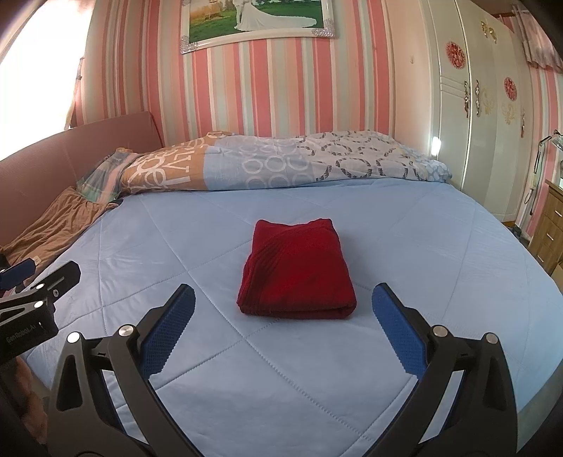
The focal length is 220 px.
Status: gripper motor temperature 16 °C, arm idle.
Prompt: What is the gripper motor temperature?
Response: 16 °C

Prompt: Along the viewing direction, how far away is point (368, 271)? No need to be exact.
Response: Roughly 448 millimeters.

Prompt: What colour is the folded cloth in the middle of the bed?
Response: Dark red

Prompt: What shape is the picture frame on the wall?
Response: Rectangular

Prompt: In terms of depth, which comes first from the camera: the bed at (404, 246) or point (285, 77)?
Response: The bed at (404, 246).

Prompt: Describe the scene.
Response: A bedroom is seen from above a large bed, with a folded cloth item lying in the middle and a rolled-up patterned bundle along the far side. Behind it are a striped wall with a framed picture, a bright window on the left, and tall cabinets on the right. Dark gripper fingers show at the bottom of the view.

